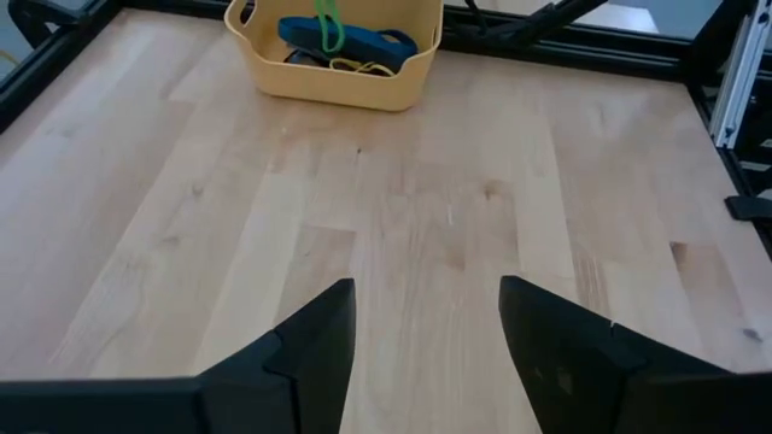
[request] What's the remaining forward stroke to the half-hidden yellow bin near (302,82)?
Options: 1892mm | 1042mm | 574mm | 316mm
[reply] 316mm
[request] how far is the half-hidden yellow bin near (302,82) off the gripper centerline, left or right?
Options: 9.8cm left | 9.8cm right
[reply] 9.8cm left
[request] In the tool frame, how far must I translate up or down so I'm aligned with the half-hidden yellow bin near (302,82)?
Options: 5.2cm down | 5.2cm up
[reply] 5.2cm up
